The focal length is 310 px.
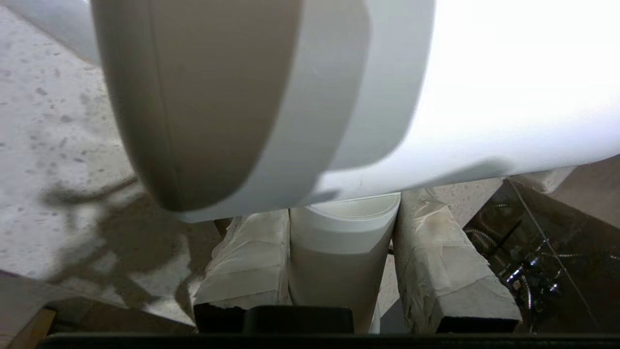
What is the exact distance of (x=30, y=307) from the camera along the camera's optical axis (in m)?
1.04

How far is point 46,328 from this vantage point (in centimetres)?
101.4

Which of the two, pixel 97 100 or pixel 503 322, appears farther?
pixel 97 100

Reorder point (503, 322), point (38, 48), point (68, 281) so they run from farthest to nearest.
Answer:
point (68, 281) > point (38, 48) > point (503, 322)

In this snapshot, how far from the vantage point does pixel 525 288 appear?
611 mm

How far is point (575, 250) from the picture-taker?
611 mm

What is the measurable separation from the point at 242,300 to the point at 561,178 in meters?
0.31

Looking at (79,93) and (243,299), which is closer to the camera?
(243,299)

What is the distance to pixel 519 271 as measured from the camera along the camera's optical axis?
609 millimetres

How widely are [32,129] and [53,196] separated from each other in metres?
0.04

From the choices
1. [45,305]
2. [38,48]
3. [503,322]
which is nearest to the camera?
[503,322]

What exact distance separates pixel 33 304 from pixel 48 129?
1.27 m

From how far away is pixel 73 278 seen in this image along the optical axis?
7.64 inches

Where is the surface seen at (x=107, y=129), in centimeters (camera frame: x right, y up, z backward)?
(-11.1, 2.5, -16.9)

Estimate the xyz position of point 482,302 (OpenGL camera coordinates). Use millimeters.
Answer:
(40, -30, -72)

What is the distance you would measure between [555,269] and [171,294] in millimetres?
704

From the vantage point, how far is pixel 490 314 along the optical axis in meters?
0.07

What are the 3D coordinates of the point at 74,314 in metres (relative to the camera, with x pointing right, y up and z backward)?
(-0.835, -0.494, -1.093)

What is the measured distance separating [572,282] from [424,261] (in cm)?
72.6

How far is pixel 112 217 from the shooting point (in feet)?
0.62

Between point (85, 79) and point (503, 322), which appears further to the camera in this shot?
point (85, 79)

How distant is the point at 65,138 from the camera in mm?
163
